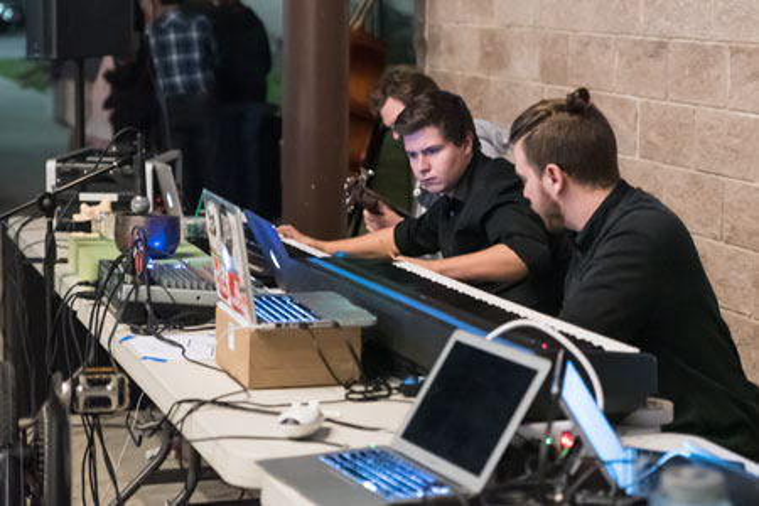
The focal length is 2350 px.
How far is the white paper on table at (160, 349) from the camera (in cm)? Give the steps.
Edges: (119, 343), (215, 343)
Actual size across the line of sight: about 20.2 cm
Apparent size = 215 - 119 = 96 px
Distance = focal length * actual size / apparent size = 2350 * 20.2 / 96 = 494.5 cm
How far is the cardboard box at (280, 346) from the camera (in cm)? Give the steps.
Edges: (214, 345), (359, 368)
Actual size across the line of sight: about 27.5 cm
Apparent size = sqrt((359 - 214)^2 + (368 - 345)^2) = 147 px
Distance = focal length * actual size / apparent size = 2350 * 27.5 / 147 = 439.6 cm
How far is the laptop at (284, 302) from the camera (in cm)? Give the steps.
Edges: (203, 191), (371, 325)
Actual size across the line of sight: about 41.4 cm
Apparent size = sqrt((371 - 203)^2 + (325 - 191)^2) = 215 px
Distance = focal length * actual size / apparent size = 2350 * 41.4 / 215 = 452.5 cm
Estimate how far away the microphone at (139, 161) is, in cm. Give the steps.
Edges: (140, 133), (140, 213)
Actual size across the line of sight: about 23.1 cm
Apparent size = 213 - 133 = 80 px
Distance = focal length * actual size / apparent size = 2350 * 23.1 / 80 = 678.6 cm
